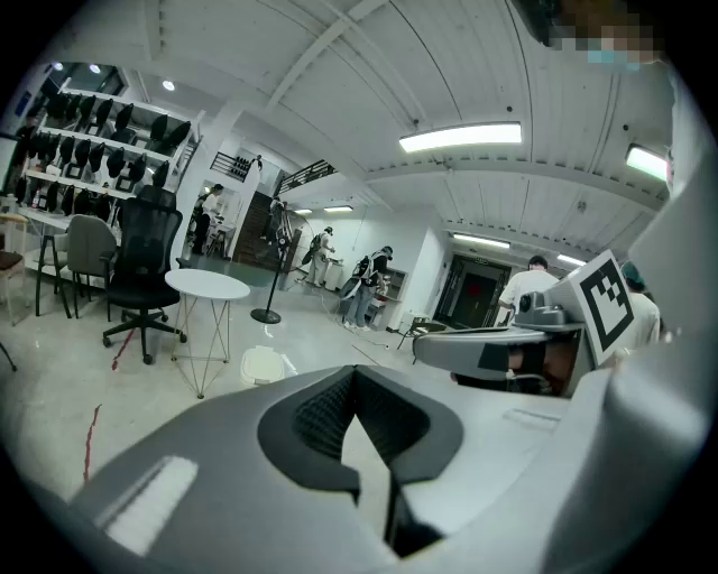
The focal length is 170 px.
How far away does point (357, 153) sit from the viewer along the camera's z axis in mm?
2411

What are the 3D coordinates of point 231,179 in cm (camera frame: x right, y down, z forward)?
(-478.6, -407.0, 507.2)

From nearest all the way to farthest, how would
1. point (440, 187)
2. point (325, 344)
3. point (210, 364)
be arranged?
point (210, 364), point (325, 344), point (440, 187)

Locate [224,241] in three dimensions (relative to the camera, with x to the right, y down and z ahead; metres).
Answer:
(-2.823, -0.937, 3.085)

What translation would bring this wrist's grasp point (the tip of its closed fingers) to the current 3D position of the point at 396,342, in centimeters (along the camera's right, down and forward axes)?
(75.1, 101.6, 287.5)

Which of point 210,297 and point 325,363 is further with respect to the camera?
point 325,363

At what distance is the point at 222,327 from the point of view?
1.46 m

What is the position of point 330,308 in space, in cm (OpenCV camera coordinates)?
(-51.0, 49.4, 340.9)

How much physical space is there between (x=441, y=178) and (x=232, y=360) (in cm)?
353.6

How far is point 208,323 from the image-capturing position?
54.76 inches

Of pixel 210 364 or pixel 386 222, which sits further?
pixel 386 222

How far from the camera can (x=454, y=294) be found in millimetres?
5547

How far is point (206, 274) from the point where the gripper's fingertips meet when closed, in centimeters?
126.3

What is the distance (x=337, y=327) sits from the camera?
276.7cm

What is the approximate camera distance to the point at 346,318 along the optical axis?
311.8cm

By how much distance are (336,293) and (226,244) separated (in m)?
2.88

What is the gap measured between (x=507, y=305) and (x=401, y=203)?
3292 mm

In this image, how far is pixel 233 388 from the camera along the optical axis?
88.2 cm

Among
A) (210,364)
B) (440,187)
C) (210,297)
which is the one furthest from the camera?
(440,187)

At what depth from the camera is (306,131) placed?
197.4cm

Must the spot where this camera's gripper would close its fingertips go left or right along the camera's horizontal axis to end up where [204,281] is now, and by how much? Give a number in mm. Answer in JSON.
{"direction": "left", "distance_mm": 849}

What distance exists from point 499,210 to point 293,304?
4081 millimetres

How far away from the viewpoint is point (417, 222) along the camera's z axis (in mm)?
3480

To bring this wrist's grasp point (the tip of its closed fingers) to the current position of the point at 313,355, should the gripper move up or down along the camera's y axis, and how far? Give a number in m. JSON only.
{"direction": "down", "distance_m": 0.709}

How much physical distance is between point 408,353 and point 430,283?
2202mm

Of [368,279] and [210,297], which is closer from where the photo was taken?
[210,297]

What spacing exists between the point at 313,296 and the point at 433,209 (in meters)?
3.12
